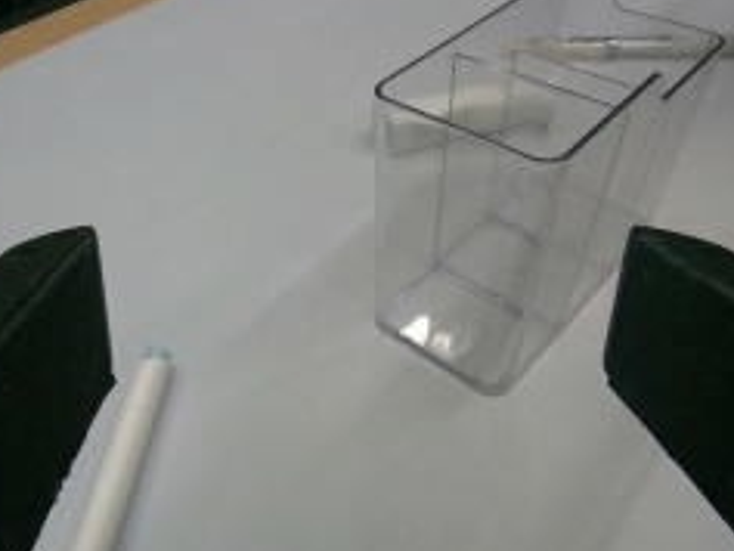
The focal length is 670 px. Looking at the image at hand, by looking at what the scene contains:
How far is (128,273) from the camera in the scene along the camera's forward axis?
0.958 ft

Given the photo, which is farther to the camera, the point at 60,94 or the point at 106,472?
the point at 60,94

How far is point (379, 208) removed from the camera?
225 millimetres

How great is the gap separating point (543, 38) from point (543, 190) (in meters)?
0.112

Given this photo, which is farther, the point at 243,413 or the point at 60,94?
the point at 60,94

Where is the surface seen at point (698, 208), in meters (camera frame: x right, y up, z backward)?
(0.149, 0.030, -0.318)

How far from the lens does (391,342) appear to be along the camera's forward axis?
0.263 m

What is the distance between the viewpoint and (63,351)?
0.279ft

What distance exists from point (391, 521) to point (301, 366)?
7.0 centimetres

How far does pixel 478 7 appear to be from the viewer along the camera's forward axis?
479 millimetres

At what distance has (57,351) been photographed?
8.3cm

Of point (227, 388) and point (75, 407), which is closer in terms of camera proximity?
point (75, 407)

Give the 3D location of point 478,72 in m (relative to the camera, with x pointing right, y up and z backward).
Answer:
(0.037, 0.069, -0.236)

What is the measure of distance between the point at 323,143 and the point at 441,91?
0.481 feet

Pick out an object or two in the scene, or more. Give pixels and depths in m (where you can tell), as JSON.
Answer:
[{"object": "pen", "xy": [624, 44], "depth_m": 0.272}, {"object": "white stick", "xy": [106, 524], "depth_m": 0.200}, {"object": "white table", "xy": [249, 205], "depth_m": 0.325}, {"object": "short white cylinder", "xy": [493, 109], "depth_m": 0.242}, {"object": "clear divided bin", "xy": [524, 187]}]

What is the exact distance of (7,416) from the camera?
0.071 metres

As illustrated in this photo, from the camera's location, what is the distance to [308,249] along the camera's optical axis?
0.302m

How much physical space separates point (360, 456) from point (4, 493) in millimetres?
164
